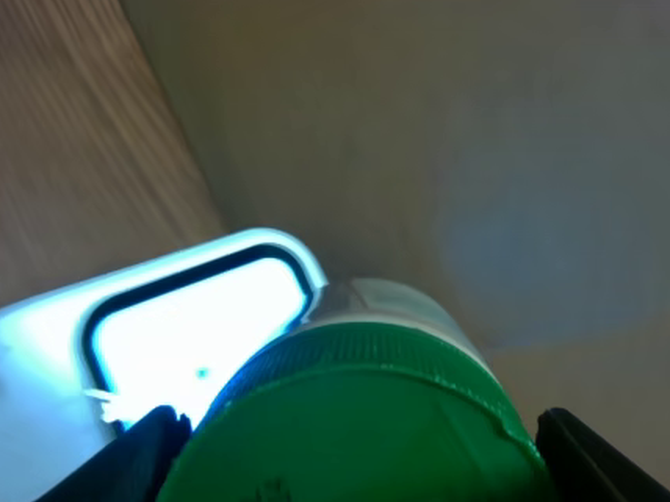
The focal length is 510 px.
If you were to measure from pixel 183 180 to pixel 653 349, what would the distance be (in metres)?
0.252

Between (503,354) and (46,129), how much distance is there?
246mm

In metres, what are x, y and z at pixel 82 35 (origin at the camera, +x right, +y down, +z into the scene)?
(-0.140, -0.121, 0.293)

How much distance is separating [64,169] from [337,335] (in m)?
0.223

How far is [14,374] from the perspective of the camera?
17.9 centimetres

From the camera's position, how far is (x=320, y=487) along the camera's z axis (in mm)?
75

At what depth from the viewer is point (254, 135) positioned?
30.2 centimetres

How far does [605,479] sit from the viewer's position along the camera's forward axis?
0.065 metres

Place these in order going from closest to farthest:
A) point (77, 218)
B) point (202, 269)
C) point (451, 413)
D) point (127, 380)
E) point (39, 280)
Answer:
point (451, 413) < point (127, 380) < point (202, 269) < point (39, 280) < point (77, 218)

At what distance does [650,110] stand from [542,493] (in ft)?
0.520

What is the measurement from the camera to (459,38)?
0.216 metres

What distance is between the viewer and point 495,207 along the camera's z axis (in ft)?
0.723

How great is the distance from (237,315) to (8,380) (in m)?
0.079

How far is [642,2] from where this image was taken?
170 millimetres

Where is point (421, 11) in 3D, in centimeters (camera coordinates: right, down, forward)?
(3.9, -10.7, 22.4)

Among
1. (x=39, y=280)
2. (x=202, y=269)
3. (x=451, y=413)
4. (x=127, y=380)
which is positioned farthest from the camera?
(x=39, y=280)

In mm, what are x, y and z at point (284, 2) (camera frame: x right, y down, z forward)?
(-26, -132, 270)

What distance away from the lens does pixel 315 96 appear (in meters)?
0.270

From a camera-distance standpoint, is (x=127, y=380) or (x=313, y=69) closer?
(x=127, y=380)

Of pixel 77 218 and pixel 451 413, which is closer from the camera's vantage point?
pixel 451 413

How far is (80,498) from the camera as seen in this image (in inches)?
2.51

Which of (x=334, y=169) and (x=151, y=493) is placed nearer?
(x=151, y=493)

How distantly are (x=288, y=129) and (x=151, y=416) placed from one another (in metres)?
0.220
